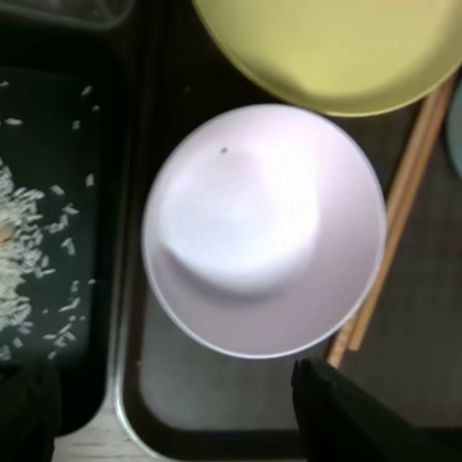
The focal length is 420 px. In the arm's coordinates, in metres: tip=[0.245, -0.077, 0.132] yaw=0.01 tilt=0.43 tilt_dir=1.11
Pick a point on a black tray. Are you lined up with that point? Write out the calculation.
Black tray: pixel (457, 361)
Spot straight below the gripper: (123, 277)
Offset right in the image ≈ 0.222 m
Offset up in the image ≈ -0.064 m
Image right, in the arm's axes = (cos(yaw), sin(yaw)) = (cos(0.01), sin(0.01)) = (1.000, 0.010)
Image up, in the arm's axes = (-sin(yaw), cos(yaw)) = (-0.010, 1.000)
Move = offset right × image right + offset up × image up = 0.222 × (1.000, 0.010) + (-0.064) × (-0.010, 1.000) = (0.223, -0.062) m
New position = tip + move = (0.245, -0.077) + (0.223, -0.062) = (0.468, -0.139) m
Length of the move = √(0.223² + (-0.062)²) = 0.231 m
Lined up (within 0.02 m)? 0.231 ≥ 0.02, so no
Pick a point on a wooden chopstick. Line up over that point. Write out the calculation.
Wooden chopstick: pixel (422, 140)
Spot straight below the gripper: (123, 277)
Offset right in the image ≈ 0.182 m
Offset up in the image ≈ 0.079 m
Image right, in the arm's axes = (cos(yaw), sin(yaw)) = (cos(0.01), sin(0.01)) = (1.000, 0.010)
Image up, in the arm's axes = (-sin(yaw), cos(yaw)) = (-0.010, 1.000)
Move = offset right × image right + offset up × image up = 0.182 × (1.000, 0.010) + 0.079 × (-0.010, 1.000) = (0.181, 0.081) m
New position = tip + move = (0.245, -0.077) + (0.181, 0.081) = (0.426, 0.004) m
Length of the move = √(0.181² + 0.081²) = 0.198 m
Lined up before the move (within 0.02 m)? 0.198 ≥ 0.02, so no
